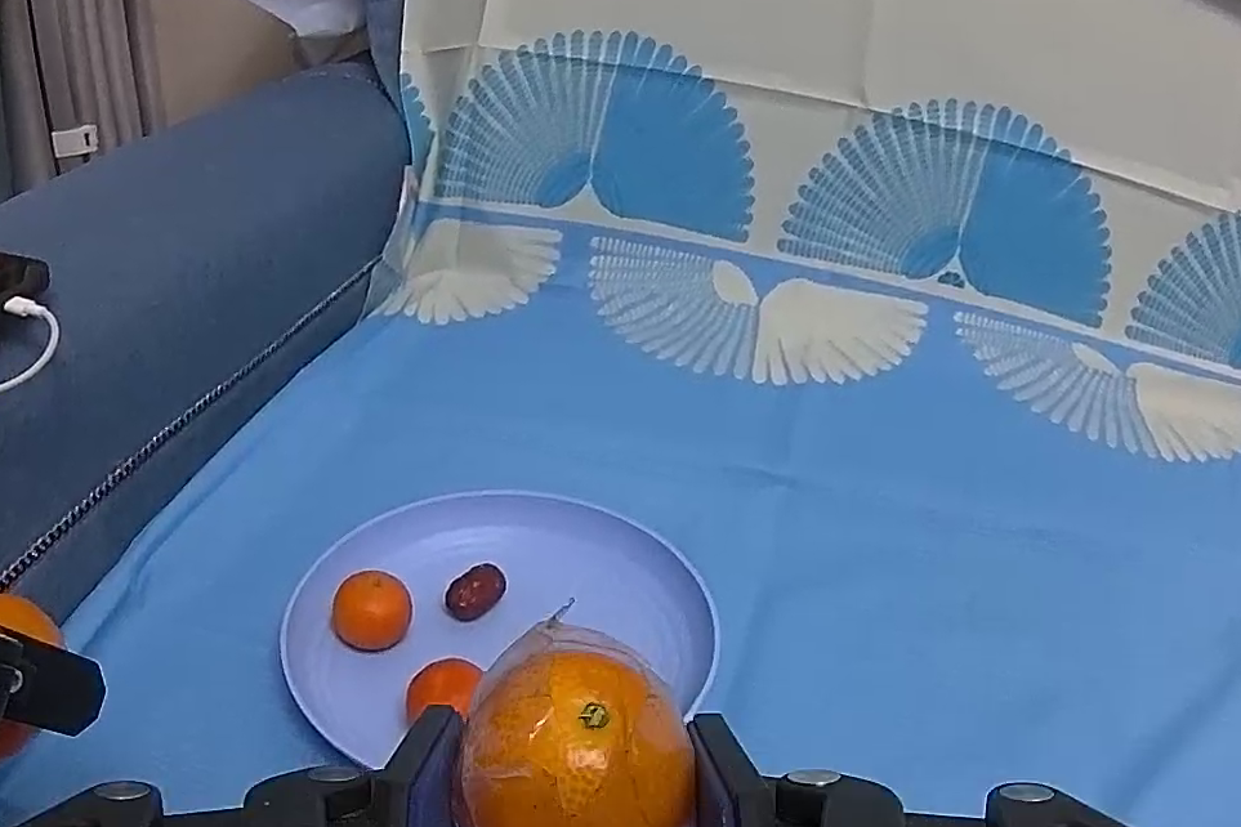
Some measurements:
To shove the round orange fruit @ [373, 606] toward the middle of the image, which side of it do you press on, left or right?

left

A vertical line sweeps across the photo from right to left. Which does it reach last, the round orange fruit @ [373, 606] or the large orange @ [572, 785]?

the round orange fruit

